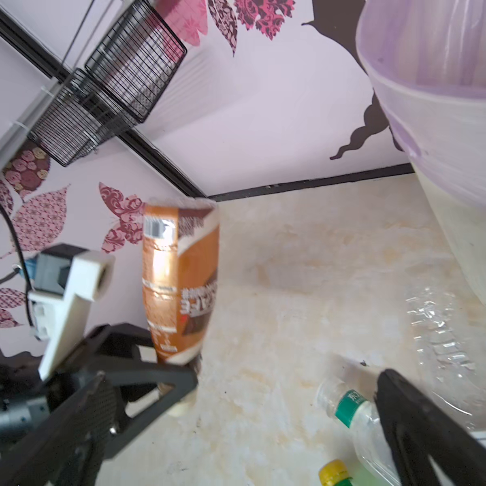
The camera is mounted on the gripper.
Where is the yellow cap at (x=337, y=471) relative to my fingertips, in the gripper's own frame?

Right: 9.8cm / down: 24.3cm / forward: 8.2cm.

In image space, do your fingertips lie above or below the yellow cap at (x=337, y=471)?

Above.

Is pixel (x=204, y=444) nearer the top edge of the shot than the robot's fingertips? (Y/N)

N.

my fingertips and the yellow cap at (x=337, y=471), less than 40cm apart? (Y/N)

Y.

